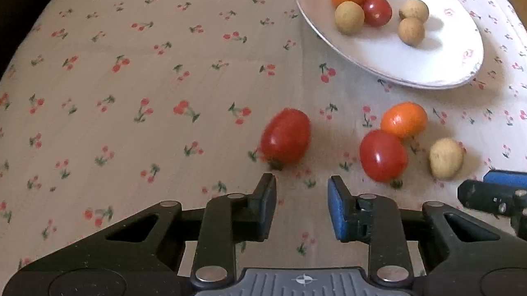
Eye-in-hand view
- Not the length, the width: how wide is the red tomato (cm)? Digits only.
= 3.8
- From the tan round fruit near [447, 158], how far is the red tomato near [285, 136] (cm)? Digits only.
= 11.4
